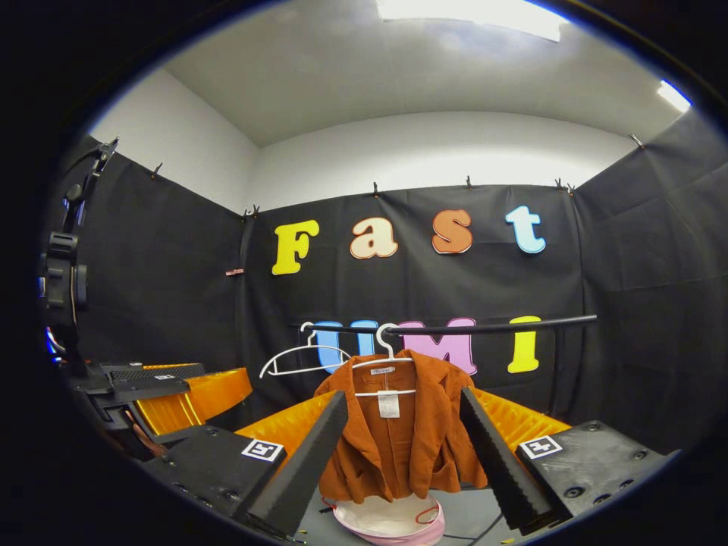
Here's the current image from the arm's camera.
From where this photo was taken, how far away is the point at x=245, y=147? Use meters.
1.795 m.
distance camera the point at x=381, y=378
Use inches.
20.4 in.
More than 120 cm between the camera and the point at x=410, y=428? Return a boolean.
False
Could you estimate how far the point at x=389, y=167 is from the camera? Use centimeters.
153.5 cm.
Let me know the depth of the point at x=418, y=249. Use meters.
1.071 m.
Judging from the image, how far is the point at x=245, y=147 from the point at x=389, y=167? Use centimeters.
143.8 cm.
